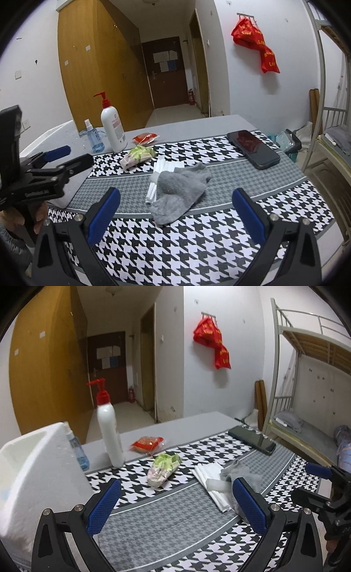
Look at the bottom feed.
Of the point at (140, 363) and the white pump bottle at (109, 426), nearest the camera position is the white pump bottle at (109, 426).
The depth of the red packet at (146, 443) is 1.1ft.
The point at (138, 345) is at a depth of 7.4ft.
